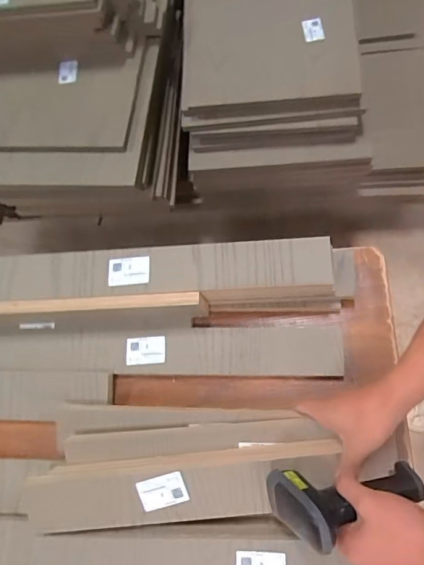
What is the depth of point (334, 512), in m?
0.441
